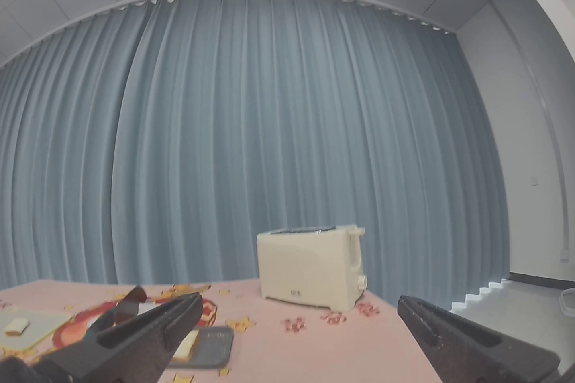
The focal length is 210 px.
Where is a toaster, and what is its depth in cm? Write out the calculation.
Location: (311, 267)
Edge pixels: (310, 227), (314, 305)
Apparent span = sqrt((314 - 310)**2 + (305 - 227)**2) = 78 px
Actual span ~ 16.3 cm
Depth = focal length * actual span / apparent span = 210 * 16.3 / 78 = 43.9 cm
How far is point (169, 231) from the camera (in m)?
1.076
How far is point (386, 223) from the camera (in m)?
1.318
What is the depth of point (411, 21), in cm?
164.4
